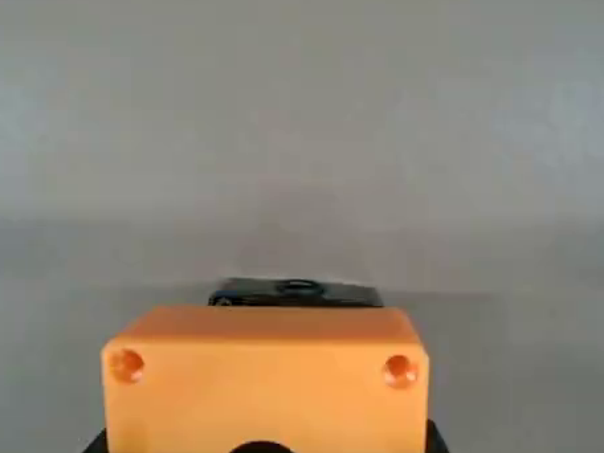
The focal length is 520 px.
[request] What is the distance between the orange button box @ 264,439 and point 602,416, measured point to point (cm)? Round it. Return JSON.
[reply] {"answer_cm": 19}
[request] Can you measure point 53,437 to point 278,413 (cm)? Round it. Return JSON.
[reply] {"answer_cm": 18}
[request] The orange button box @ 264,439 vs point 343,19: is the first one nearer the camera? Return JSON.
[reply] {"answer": true}
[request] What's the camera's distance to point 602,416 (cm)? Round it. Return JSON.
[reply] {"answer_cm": 23}
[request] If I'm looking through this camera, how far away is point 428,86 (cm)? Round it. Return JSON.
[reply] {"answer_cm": 22}
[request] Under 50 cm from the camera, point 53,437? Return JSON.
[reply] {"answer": true}
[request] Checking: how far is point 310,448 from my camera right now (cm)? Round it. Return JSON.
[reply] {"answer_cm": 12}
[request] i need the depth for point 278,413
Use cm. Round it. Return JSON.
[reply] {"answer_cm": 12}
